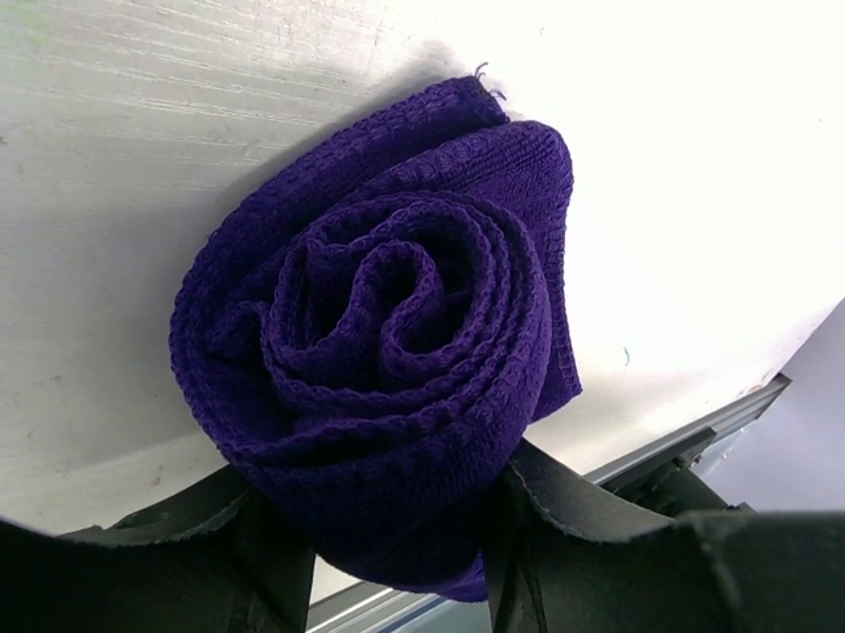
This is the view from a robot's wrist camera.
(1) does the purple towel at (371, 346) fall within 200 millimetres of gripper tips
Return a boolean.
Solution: True
